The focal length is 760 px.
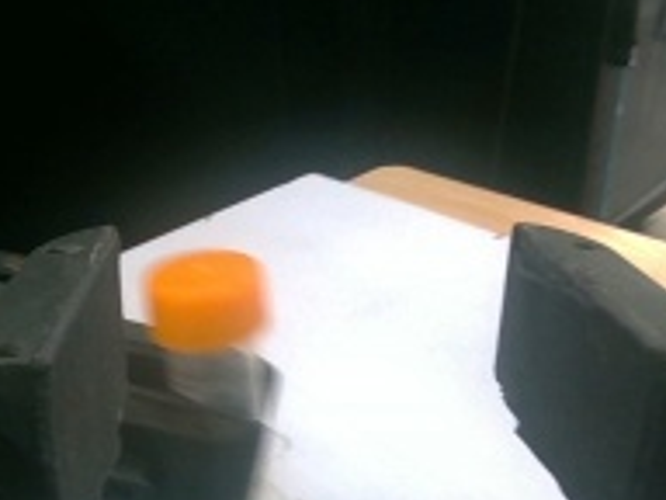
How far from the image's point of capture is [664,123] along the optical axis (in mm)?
1897

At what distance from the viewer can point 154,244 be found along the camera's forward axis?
23.26 inches

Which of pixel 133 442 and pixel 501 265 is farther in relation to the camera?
pixel 501 265

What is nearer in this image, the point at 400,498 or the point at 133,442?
the point at 133,442

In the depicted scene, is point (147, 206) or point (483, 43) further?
point (483, 43)

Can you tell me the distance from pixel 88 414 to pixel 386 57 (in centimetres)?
157.9

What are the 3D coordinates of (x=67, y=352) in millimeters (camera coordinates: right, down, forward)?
(-28, 11, 77)

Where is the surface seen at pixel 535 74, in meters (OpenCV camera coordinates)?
(0.385, -0.335, 1.513)

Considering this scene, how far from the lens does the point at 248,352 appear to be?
132 mm

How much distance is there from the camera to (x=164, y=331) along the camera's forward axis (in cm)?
12.8

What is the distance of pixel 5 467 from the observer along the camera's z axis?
0.239 ft

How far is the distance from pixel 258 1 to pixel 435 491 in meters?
1.122

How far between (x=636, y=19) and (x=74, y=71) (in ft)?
3.535

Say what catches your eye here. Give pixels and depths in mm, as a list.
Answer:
- tube (216, 397): 131 mm

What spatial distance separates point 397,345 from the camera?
45.9cm

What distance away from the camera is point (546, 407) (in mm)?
96

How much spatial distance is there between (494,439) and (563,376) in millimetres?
308

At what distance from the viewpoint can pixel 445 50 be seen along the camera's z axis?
1.526 meters
